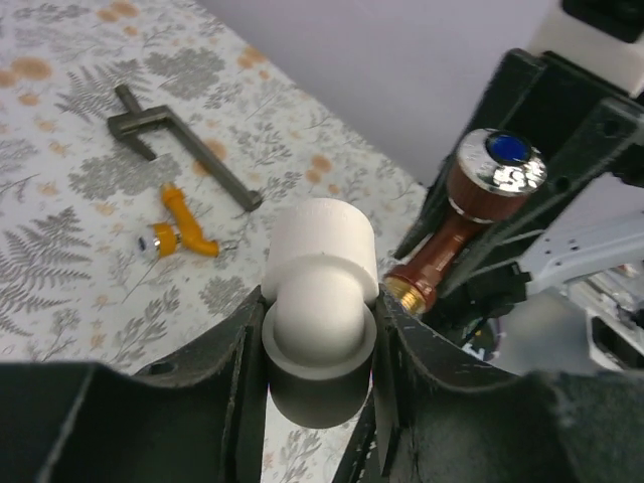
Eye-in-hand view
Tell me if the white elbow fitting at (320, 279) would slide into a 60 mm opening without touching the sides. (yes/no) yes
